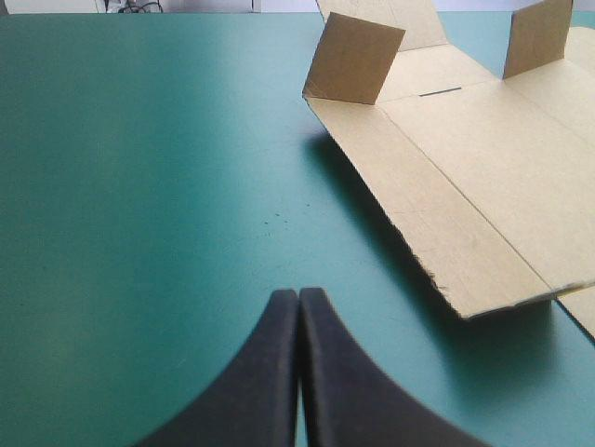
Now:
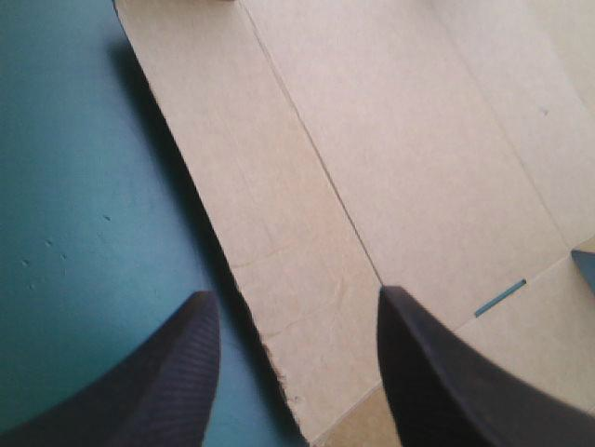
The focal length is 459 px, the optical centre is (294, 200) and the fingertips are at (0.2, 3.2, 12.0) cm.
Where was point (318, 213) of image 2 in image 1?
[447, 199]
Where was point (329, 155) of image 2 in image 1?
[451, 173]
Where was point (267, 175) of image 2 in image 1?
[405, 176]
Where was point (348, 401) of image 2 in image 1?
[492, 303]
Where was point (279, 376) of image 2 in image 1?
[429, 273]
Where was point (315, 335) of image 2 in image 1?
[455, 259]
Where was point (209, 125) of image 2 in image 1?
[364, 150]
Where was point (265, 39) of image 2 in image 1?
[395, 120]
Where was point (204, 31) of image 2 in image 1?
[356, 115]
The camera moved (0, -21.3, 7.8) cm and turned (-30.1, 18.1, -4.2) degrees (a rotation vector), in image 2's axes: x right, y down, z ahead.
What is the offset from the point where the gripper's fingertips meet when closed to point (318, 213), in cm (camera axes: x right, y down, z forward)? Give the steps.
Same point in image 1: (447, 199)
Lens distortion: small
Without the rotation = (447, 199) rotated by (30.1, -18.1, 4.2) degrees = (313, -54)
Shift in y = -54 − 213 = -267 px
Pixels from centre = -54 − 200 = -254 px
Depth = (focal length × move down − pixels from centre × move ahead) ÷ shift = (459 × (-21.3) − (-254) × 7.8) ÷ (-267) = (-9776.7 − (-1981.2)) ÷ (-267) = -7795.5 ÷ (-267) = 29.2 cm
Right of the camera = (x − centre x) × depth ÷ focal length = (318 − 294) × 29.2 ÷ 459 = 1.5 cm
Down from the camera = (y − centre y) × depth ÷ focal length = (213 − 200) × 29.2 ÷ 459 = 0.8 cm
Offset = (right, down, depth) − fingertips = (1.5, 0.8, 29.2) − (0.2, 3.2, 12.0) = (1.3, -2.4, 17.2) cm
Would the fingertips close on that exact spot? no
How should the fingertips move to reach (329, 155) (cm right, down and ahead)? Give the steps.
Same point in image 1: (451, 173)
Lens distortion: small
Without the rotation = (451, 173) rotated by (30.1, -18.1, 4.2) degrees = (323, -86)
Shift in y = -86 − 155 = -241 px
Pixels from centre = -86 − 200 = -286 px
Depth = (focal length × move down − pixels from centre × move ahead) ÷ shift = (459 × (-21.3) − (-286) × 7.8) ÷ (-241) = (-9776.7 − (-2230.8)) ÷ (-241) = -7545.9 ÷ (-241) = 31.3 cm
Right of the camera = (x − centre x) × depth ÷ focal length = (329 − 294) × 31.3 ÷ 459 = 2.4 cm
Down from the camera = (y − centre y) × depth ÷ focal length = (155 − 200) × 31.3 ÷ 459 = -3.1 cm
Offset = (right, down, depth) − fingertips = (2.4, -3.1, 31.3) − (0.2, 3.2, 12.0) = (2.2, -6.3, 19.3) cm
Would the fingertips close on that exact spot? no
